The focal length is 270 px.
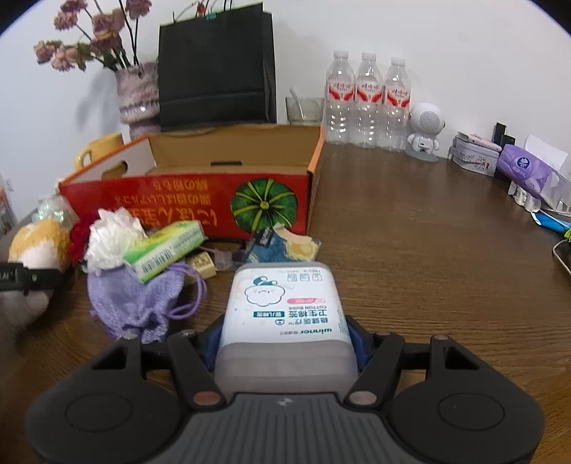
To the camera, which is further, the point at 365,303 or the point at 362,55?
the point at 362,55

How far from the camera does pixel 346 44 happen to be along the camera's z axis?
444 millimetres

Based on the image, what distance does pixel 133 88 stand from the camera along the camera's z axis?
1.481ft

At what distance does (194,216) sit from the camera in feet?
0.79

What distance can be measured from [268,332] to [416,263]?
0.577 ft

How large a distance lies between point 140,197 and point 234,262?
0.12 meters

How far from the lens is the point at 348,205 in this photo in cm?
31.3

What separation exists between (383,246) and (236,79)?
0.44 meters

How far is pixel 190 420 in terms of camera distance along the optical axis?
46 mm

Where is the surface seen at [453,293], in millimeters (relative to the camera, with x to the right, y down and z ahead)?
(143, 31, 194)

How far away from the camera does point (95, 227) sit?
197mm

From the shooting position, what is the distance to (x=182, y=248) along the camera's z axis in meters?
0.20

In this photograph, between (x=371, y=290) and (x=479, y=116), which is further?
(x=479, y=116)

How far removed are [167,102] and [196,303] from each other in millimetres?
531

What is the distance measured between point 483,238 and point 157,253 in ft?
1.14

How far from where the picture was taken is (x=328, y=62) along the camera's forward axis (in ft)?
1.58

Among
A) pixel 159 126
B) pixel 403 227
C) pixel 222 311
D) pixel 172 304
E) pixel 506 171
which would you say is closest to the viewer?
pixel 172 304

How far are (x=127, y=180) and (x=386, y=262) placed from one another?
261mm

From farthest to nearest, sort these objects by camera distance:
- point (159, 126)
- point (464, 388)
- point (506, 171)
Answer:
point (159, 126)
point (506, 171)
point (464, 388)

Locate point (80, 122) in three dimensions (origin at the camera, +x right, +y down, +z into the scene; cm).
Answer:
(-73.0, -47.3, 62.9)

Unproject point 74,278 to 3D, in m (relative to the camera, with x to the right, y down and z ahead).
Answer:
(-0.219, 0.023, 0.208)

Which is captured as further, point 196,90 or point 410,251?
point 196,90

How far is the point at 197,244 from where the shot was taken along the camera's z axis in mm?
208
